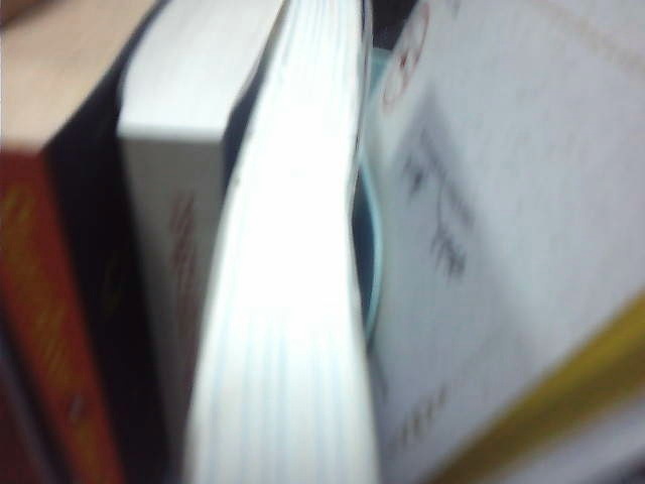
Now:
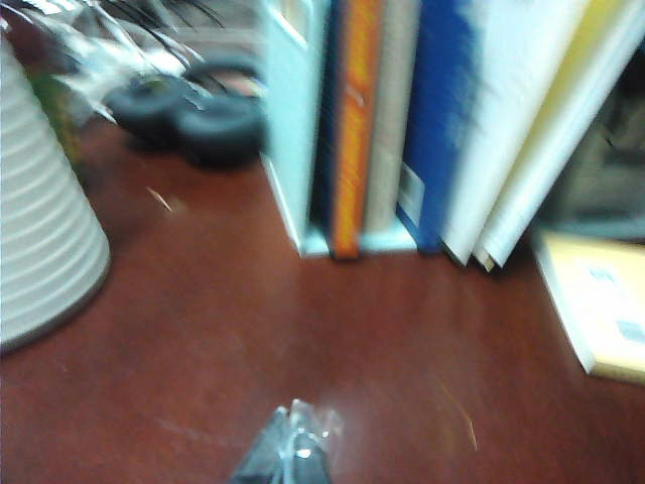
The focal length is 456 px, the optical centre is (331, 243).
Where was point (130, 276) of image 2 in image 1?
out of view
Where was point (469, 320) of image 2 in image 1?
out of view
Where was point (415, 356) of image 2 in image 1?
out of view
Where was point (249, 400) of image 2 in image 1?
out of view
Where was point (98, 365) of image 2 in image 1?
out of view
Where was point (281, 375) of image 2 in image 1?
out of view
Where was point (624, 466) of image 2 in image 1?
out of view
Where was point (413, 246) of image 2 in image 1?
out of view
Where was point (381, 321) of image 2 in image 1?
out of view
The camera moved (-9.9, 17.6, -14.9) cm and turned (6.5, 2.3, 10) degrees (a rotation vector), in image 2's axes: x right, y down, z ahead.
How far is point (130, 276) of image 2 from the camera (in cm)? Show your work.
Match in image 1: out of view, so can't triangulate
Estimated depth: about 31.4 cm
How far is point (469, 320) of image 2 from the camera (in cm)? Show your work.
Match in image 1: out of view, so can't triangulate
Estimated depth: about 31.1 cm
